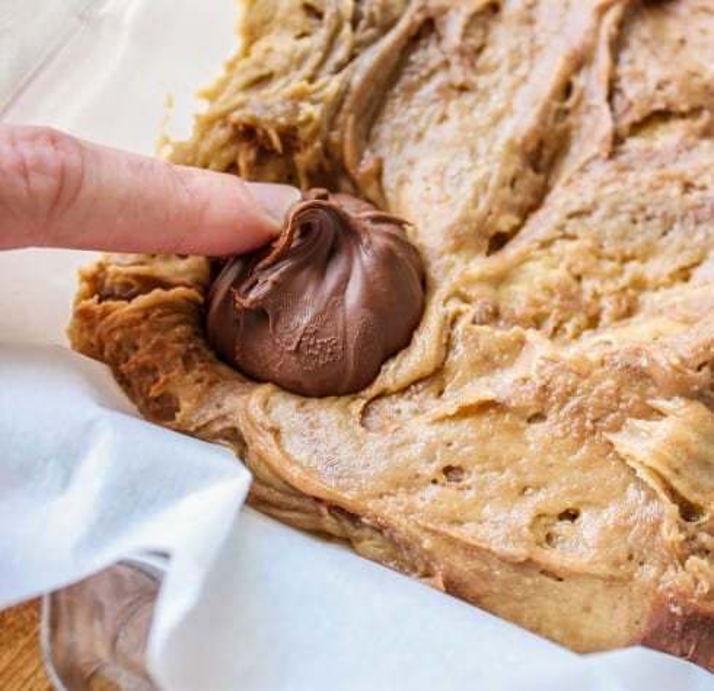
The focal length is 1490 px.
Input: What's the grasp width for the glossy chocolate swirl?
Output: 3.3 cm
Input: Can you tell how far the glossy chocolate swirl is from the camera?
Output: 22.4 cm
